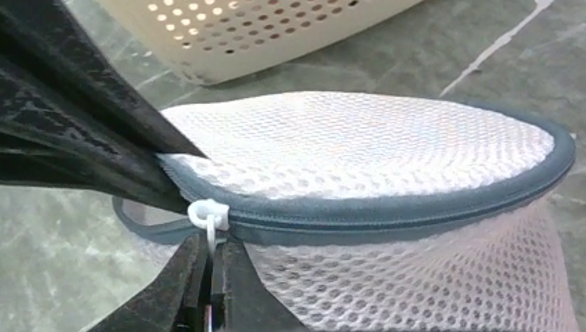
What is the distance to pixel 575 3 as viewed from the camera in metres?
0.365

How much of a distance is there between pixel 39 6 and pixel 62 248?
0.330m

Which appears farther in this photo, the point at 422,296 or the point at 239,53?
the point at 239,53

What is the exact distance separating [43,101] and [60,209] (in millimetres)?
337

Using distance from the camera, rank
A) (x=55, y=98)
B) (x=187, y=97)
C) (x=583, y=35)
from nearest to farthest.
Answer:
(x=55, y=98)
(x=583, y=35)
(x=187, y=97)

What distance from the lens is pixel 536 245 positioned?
0.187 meters

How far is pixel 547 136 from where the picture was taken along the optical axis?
191 mm

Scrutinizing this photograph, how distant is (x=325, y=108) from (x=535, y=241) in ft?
0.253

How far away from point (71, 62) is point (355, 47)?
0.294 m

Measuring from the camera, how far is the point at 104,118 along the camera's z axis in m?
0.139

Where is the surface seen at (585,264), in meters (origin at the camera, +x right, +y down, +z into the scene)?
(0.142, 0.049, 0.306)

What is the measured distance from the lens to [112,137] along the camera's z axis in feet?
0.461

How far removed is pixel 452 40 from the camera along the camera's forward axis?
0.381m

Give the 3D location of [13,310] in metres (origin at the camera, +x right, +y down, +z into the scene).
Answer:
(-0.201, 0.104, 0.411)

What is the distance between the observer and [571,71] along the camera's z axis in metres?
0.349

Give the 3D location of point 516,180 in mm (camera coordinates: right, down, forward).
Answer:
(58, 4, 163)

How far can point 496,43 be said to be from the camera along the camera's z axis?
1.216 ft

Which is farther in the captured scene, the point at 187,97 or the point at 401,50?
the point at 187,97

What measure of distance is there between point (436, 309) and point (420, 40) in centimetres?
26.0

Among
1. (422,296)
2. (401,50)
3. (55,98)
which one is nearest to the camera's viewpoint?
(55,98)

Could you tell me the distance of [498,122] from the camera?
199 millimetres

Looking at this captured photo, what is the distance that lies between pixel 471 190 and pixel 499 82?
224mm

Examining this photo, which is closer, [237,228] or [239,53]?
[237,228]
